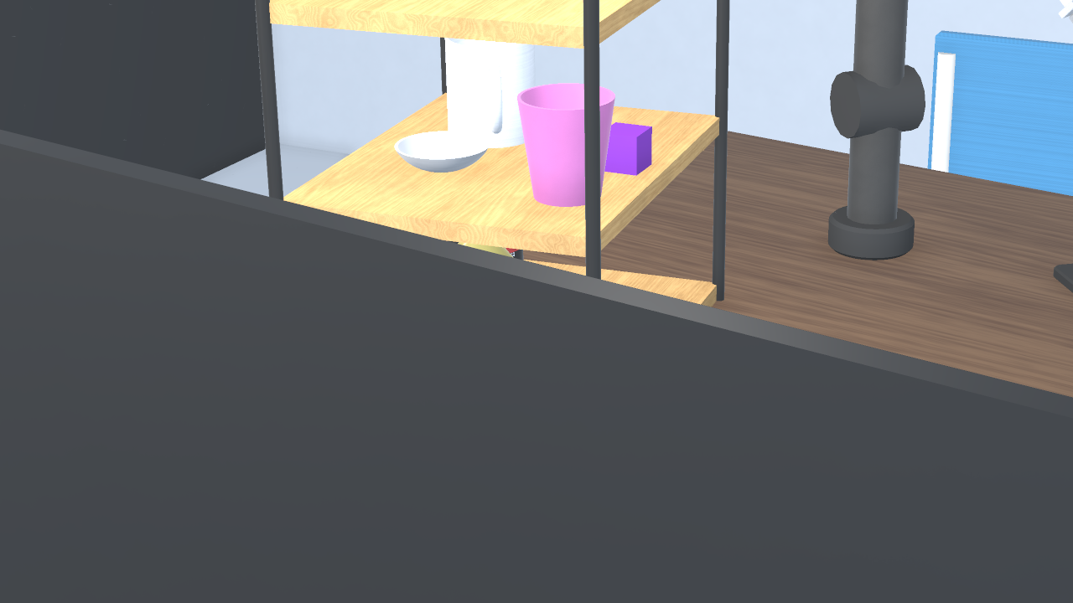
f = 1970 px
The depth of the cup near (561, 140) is 1.65 m.
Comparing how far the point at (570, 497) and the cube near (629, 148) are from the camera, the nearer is the point at (570, 497).
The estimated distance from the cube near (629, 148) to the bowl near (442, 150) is 0.18 m.
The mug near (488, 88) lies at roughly 1.82 m from the camera.
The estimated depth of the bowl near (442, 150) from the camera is 1.82 m.
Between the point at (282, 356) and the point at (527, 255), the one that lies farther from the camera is the point at (527, 255).
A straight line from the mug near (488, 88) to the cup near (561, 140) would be 0.19 m long.
